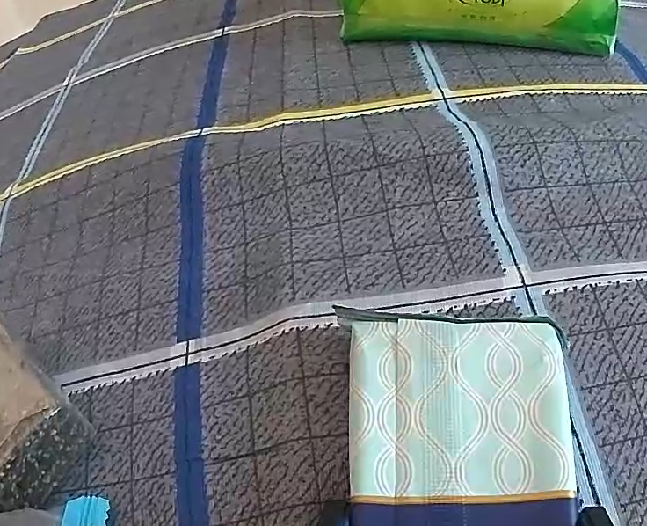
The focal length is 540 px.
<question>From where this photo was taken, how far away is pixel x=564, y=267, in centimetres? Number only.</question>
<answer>15.5</answer>
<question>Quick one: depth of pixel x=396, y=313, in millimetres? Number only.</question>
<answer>139</answer>
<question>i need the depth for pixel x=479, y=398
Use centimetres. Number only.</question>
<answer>11.5</answer>
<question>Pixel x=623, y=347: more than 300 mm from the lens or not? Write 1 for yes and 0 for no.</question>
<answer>0</answer>
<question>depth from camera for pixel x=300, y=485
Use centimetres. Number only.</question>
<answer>12.7</answer>
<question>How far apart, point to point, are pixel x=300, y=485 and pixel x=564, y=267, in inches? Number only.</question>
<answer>4.0</answer>
